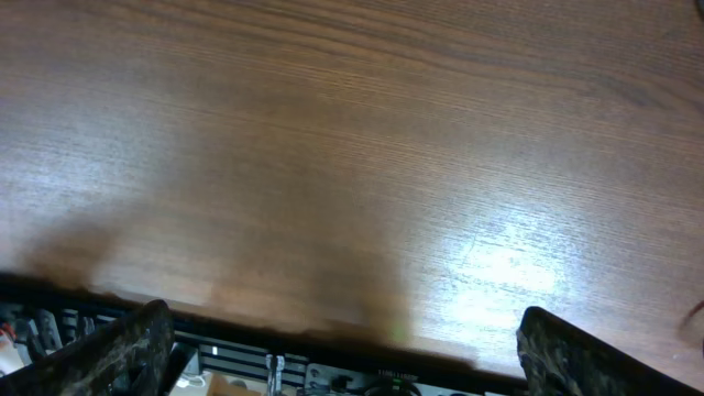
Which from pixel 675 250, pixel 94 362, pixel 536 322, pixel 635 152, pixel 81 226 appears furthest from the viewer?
pixel 81 226

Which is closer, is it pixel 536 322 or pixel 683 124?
pixel 536 322

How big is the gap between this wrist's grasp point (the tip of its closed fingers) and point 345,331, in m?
0.334

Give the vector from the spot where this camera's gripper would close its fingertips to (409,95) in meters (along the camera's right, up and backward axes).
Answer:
(0.049, 0.117, -0.195)

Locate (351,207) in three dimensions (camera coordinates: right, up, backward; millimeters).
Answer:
(2, -10, -339)

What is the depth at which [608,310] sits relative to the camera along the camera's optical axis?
1.164 ft

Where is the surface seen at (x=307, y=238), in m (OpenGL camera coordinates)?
(-0.042, -0.042, -0.359)

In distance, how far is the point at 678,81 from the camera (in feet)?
0.865

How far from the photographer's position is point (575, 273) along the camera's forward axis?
1.120 ft

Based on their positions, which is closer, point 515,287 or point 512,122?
point 512,122

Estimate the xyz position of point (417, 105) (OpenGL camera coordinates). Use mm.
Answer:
(56, 75, -292)

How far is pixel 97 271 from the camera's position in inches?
16.20

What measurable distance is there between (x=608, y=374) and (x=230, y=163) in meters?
0.319

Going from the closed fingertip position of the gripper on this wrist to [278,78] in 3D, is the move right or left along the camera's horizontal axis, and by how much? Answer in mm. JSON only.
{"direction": "left", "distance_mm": 58}

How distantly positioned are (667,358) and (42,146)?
67.2 cm

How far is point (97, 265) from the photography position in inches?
16.04

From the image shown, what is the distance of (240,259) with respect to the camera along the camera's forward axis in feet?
1.247

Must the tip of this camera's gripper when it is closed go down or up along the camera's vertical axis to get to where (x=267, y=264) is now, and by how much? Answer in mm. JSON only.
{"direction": "down", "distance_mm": 37}

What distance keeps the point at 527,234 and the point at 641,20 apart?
0.184 m

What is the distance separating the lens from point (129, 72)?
12.14 inches

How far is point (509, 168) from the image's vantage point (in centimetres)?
30.6

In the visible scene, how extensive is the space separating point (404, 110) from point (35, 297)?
478 mm

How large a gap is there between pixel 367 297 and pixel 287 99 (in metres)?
0.219

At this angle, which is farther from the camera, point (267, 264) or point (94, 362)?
point (267, 264)

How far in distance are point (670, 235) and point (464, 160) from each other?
0.198 meters

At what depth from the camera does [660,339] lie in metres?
0.362

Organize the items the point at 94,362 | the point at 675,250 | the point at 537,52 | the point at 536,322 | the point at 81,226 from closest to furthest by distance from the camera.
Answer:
the point at 94,362 → the point at 536,322 → the point at 537,52 → the point at 675,250 → the point at 81,226
